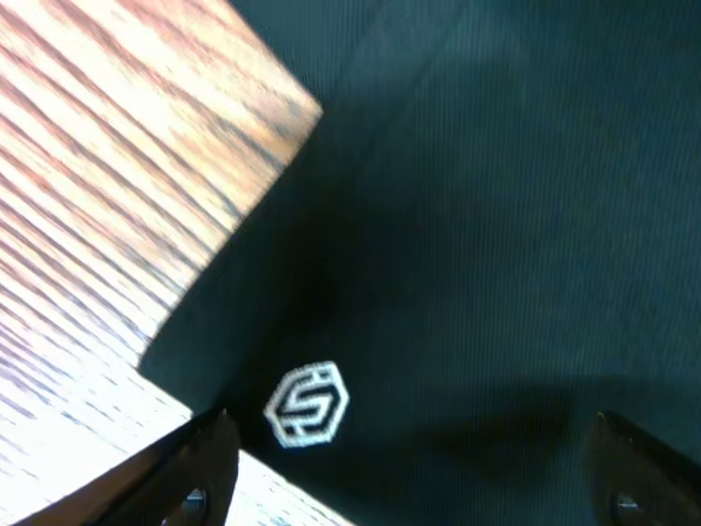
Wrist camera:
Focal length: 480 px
L/R of the logo w.r.t. gripper:
Left.
L/R of the garment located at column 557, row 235 w.r.t. gripper:
Right.
vertical aim offset for the garment, gripper frame:
3.2 cm up.
camera range to the garment:
10.7 cm.
the logo z-depth:
10.7 cm.
